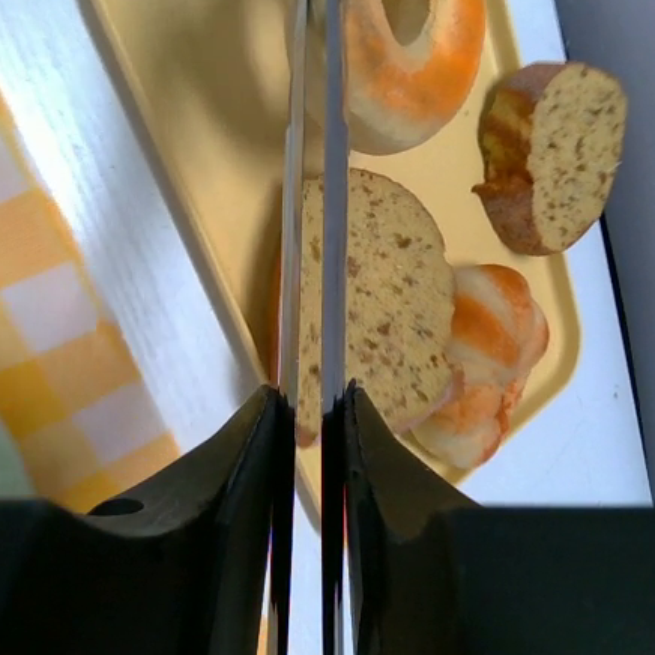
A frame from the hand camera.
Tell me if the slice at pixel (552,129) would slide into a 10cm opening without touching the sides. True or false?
true
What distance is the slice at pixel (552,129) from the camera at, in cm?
32.1cm
